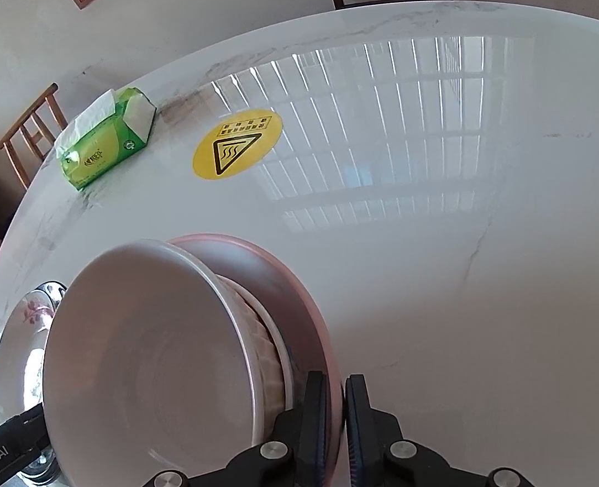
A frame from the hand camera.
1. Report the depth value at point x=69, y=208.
16.2 inches.
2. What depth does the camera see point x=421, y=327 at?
6.9 inches.
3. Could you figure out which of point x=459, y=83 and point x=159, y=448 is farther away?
Point x=459, y=83.
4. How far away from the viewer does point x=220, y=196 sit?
11.3 inches.
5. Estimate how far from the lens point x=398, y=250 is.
8.1 inches.
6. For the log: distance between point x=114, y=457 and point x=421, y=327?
7.0 inches.
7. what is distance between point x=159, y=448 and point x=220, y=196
8.1 inches.
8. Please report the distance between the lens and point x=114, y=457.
4.9 inches.
